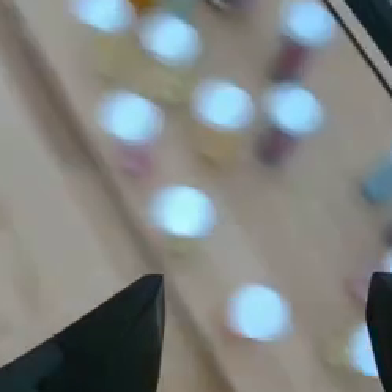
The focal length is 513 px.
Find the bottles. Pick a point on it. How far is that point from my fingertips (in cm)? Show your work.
Where the fingertips would meet: pixel (271, 297), depth ≈ 10.9 cm
Bottles: pixel (215, 112), depth ≈ 26.3 cm
Forward = object depth − fingertip depth = 26.3 − 10.9 = 15.4 cm
Right of the fingertips ≈ -1.4 cm
Down from the fingertips ≈ -6.9 cm
Total distance = √(forward² + right² + down²) = √(15.4² + (-1.4)² + (-6.9)²) = 16.9 cm
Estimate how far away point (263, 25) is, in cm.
34.4
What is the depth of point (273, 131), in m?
0.282
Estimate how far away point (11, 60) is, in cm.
36.6
